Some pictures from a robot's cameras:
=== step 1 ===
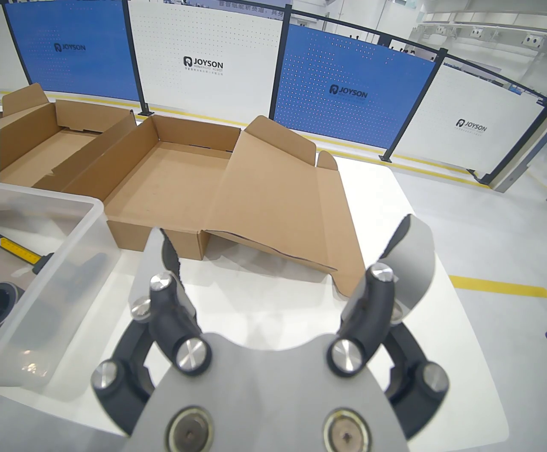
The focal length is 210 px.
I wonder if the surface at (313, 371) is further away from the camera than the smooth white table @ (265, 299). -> no
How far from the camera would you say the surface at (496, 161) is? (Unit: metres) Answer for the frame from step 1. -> 2.260
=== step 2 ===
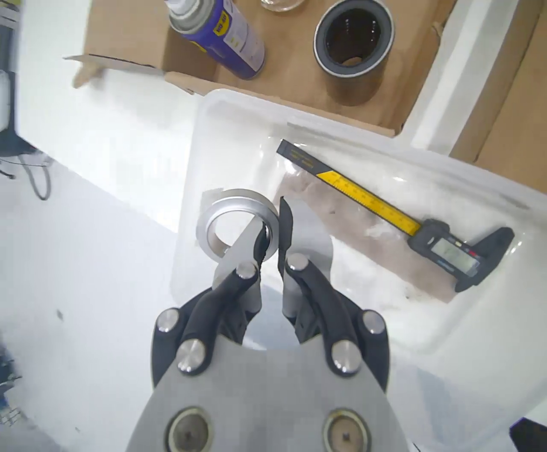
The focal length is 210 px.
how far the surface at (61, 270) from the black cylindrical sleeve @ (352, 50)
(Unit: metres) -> 1.151
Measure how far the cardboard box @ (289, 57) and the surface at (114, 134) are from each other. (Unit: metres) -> 0.296
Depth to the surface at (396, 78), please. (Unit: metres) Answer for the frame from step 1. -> 1.885
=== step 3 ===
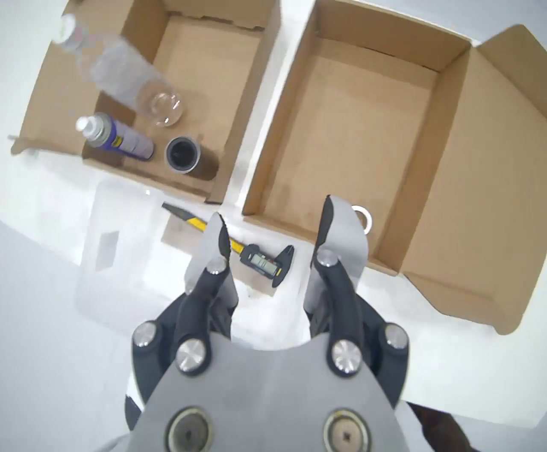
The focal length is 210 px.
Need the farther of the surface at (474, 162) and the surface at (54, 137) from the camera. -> surface at (54, 137)
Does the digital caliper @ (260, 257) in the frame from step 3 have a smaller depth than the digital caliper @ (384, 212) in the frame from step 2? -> no
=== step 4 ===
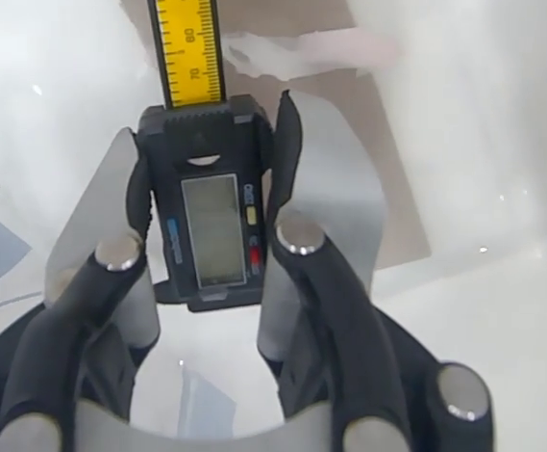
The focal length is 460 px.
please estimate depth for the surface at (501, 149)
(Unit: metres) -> 0.156
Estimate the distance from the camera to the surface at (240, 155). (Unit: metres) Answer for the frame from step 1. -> 0.403
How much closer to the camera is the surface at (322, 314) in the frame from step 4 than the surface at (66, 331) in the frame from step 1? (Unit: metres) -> 0.118
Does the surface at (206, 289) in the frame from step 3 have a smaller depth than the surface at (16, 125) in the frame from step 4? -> yes
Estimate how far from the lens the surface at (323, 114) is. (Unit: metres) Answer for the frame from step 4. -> 0.109
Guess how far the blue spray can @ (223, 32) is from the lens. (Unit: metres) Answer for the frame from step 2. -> 0.149
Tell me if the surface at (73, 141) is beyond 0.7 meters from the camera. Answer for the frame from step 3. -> no
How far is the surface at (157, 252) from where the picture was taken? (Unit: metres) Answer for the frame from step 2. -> 0.468
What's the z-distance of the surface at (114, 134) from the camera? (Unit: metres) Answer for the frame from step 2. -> 0.316
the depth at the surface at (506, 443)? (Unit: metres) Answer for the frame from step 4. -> 0.292
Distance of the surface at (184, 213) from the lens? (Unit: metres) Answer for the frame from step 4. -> 0.120
